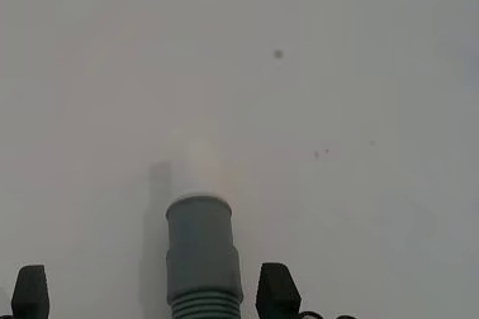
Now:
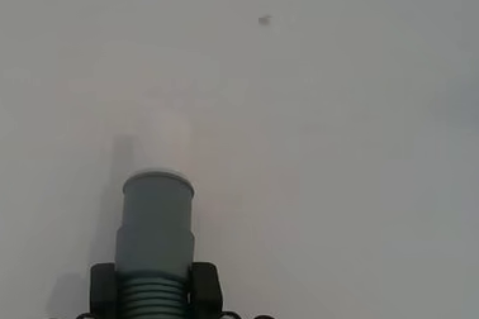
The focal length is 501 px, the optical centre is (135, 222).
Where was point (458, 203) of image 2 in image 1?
[453, 225]
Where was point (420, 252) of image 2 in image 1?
[419, 271]
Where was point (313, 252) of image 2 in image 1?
[320, 273]
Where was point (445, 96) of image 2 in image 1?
[439, 127]
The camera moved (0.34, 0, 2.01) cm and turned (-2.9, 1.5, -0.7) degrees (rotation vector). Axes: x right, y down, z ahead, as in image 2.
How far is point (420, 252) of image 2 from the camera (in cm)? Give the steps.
Same point in image 1: (419, 271)
Lens distortion: small
Without the rotation = (419, 271) rotated by (2.9, -1.5, 0.7) degrees = (400, 248)
Shift in x = 400 - 420 = -20 px
Pixels from centre = 400 - 135 = 265 px
Depth = (focal length * move right - pixels from centre * move ahead) / shift = (501 * 0.34 - 265 * 2.01) / (-20) = (170.34 - 532.65) / (-20) = -362.31 / (-20) = 18.1 cm
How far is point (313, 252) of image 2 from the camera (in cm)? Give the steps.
Same point in image 1: (320, 273)
Lens distortion: small
Without the rotation = (320, 273) rotated by (2.9, -1.5, 0.7) degrees = (304, 249)
Shift in x = 304 - 313 = -9 px, too small to triangulate
Estimated depth ~ 19.6 cm
